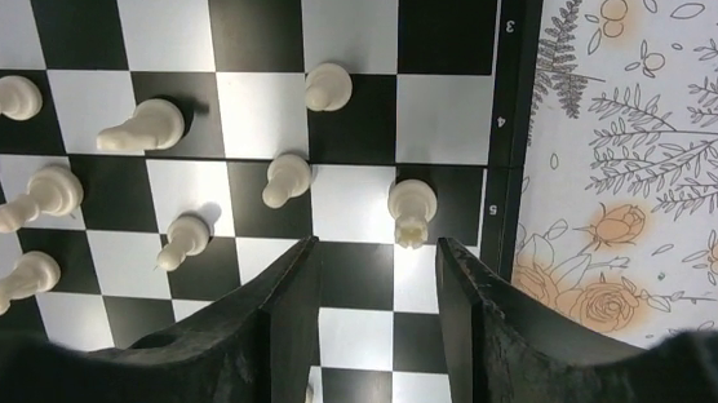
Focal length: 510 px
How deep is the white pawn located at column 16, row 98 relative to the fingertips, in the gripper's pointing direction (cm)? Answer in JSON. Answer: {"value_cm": 5.7}
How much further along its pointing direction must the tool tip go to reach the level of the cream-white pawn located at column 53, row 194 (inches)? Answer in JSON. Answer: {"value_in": 1.5}
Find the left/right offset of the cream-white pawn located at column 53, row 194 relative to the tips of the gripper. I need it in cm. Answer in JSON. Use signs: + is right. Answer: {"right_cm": -12.0}
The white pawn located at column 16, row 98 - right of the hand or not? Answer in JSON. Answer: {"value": false}
